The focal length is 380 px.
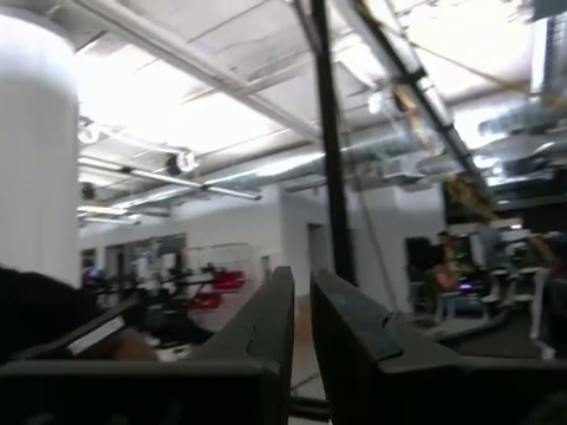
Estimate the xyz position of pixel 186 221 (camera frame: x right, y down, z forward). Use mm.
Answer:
(-1477, 136, 5773)

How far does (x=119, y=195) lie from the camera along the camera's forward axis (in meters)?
5.688

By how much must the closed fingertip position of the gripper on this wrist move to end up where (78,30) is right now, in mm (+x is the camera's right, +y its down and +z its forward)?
(-1618, -1454, 2847)

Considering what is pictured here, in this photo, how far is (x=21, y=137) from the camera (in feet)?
8.398

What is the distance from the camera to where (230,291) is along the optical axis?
17.398ft

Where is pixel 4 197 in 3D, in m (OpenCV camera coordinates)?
(-1.823, -0.096, 2.426)

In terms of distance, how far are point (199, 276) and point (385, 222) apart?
2692 millimetres

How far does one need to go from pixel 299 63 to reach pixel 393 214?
2.679 metres

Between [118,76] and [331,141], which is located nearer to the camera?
[331,141]

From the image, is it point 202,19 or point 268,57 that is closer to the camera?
point 202,19

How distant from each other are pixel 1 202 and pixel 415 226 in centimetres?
457.7

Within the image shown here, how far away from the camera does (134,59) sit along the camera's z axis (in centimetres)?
327.3

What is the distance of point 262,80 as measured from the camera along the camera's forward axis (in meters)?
3.615

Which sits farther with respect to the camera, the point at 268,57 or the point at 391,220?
the point at 391,220

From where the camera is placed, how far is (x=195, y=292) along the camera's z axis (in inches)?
208.13

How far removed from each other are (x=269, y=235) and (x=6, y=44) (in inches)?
147.32

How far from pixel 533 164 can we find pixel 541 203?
1.610 feet

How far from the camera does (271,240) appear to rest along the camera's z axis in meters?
5.548

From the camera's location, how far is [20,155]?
2.531 m

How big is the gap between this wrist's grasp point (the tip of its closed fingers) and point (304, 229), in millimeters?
5631

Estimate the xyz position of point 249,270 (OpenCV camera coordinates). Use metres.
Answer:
(-0.479, 0.826, 5.415)

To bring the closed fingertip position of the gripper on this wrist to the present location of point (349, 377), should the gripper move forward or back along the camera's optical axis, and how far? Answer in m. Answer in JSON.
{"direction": "back", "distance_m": 0.032}

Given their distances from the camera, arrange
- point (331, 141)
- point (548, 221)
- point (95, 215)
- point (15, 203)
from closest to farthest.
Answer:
point (331, 141) < point (15, 203) < point (548, 221) < point (95, 215)

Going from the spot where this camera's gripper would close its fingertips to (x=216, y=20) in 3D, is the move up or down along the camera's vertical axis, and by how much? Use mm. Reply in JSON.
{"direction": "up", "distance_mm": 1496}

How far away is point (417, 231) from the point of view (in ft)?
17.129

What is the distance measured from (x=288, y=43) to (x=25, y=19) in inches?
78.86

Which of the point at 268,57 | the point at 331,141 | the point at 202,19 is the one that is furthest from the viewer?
the point at 268,57
